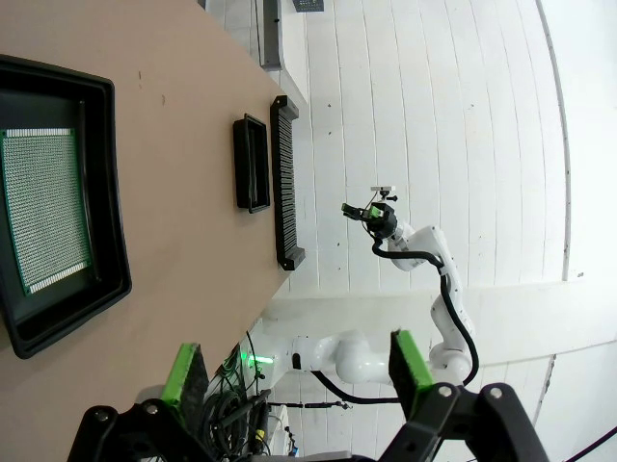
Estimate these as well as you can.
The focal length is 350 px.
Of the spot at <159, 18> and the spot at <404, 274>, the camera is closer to the spot at <159, 18>.
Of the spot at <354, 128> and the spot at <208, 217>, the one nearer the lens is the spot at <208, 217>.
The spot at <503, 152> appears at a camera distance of 187 cm.
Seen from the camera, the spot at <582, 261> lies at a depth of 180 cm.
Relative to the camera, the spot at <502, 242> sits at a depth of 193 cm.
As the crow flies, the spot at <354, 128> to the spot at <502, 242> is 116 cm.
